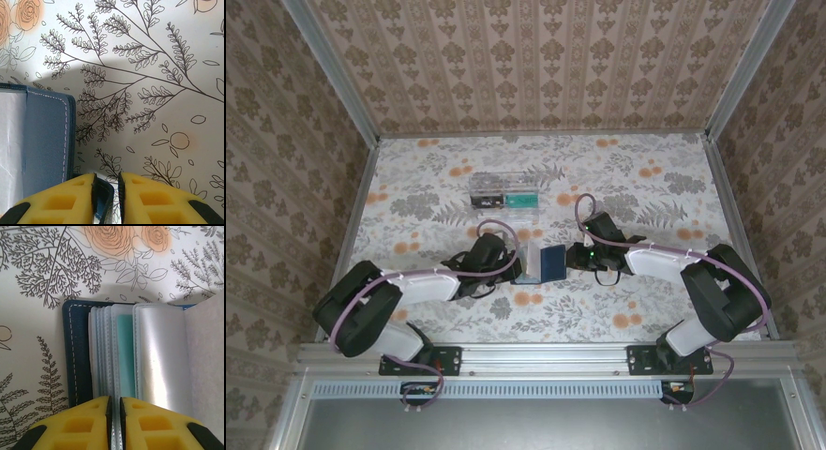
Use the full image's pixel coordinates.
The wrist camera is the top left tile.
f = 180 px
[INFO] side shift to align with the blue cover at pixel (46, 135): left by 3.2 cm
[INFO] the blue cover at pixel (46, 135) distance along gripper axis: 1.2 cm
